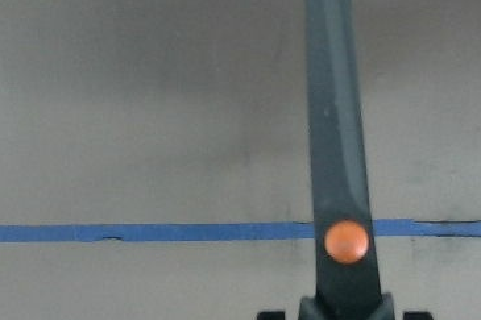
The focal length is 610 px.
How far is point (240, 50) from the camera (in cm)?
30.3
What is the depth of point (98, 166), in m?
0.321
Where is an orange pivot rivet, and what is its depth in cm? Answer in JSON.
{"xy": [347, 239], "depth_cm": 14.8}
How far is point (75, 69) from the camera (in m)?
0.310
